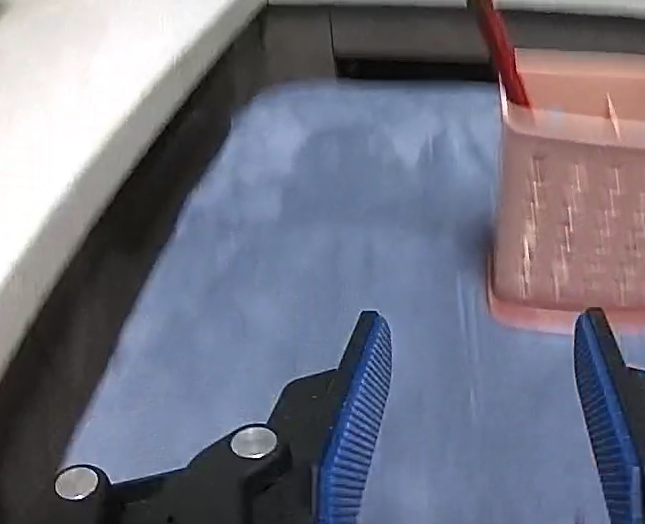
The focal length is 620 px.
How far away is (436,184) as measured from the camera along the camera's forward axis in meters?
0.457

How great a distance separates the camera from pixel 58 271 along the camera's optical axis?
0.407m

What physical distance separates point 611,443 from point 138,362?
1.126 ft

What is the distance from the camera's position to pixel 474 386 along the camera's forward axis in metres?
0.336

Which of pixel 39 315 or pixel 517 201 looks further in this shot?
pixel 39 315

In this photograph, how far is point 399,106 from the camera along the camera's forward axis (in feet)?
1.758

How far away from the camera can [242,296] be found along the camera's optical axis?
407 millimetres

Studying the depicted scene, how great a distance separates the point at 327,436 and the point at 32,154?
1.449ft

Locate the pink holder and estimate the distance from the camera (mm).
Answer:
[643, 204], 272 mm

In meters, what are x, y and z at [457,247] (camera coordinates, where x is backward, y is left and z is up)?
(-0.411, -0.091, 0.010)

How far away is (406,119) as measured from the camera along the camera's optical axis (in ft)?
1.708

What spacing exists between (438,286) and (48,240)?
0.869ft

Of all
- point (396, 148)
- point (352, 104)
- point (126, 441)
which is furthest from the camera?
point (352, 104)

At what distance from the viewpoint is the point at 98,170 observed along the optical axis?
443 millimetres

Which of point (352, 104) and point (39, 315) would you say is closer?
point (39, 315)

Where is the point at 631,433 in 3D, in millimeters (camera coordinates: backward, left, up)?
(-78, -42, -26)

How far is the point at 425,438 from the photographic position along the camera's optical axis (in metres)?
0.320

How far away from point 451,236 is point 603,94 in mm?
153
